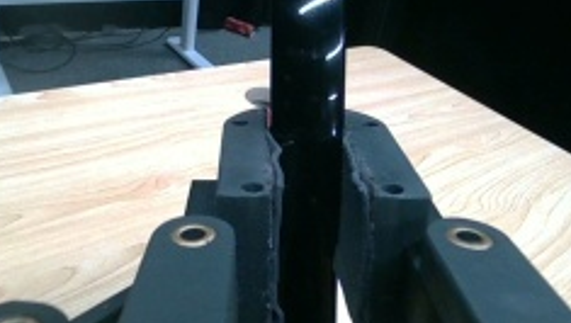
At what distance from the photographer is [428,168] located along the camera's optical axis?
0.508m

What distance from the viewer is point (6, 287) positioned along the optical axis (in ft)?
1.009

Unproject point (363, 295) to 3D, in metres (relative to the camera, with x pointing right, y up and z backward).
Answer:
(0.012, -0.020, -0.083)

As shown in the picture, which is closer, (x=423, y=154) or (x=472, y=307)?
(x=472, y=307)

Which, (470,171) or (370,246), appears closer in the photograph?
(370,246)

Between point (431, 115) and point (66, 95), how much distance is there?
391mm

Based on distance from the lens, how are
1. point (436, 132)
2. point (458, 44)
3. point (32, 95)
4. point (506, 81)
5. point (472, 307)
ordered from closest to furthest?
point (472, 307) → point (32, 95) → point (436, 132) → point (506, 81) → point (458, 44)

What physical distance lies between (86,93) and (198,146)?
137mm

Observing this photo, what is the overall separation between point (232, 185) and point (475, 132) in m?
0.552

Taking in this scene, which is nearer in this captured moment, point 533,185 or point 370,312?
point 370,312

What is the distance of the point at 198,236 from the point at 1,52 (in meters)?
2.102

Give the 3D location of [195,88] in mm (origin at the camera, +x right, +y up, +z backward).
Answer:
(-96, 78, -555)

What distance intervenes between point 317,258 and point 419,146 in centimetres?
46.5

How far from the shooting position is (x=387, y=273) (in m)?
0.081

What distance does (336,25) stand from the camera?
9.3 centimetres

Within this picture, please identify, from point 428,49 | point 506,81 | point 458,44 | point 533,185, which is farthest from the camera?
point 428,49

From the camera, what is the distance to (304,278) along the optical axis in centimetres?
9.3

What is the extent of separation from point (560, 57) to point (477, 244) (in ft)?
3.670

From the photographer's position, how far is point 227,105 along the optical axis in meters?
0.538

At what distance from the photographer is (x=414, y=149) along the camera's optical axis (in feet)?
1.744

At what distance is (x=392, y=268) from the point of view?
8.1 centimetres

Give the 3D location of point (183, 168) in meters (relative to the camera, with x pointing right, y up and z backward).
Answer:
(-0.085, -0.006, -0.436)

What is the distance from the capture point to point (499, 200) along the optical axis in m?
0.485
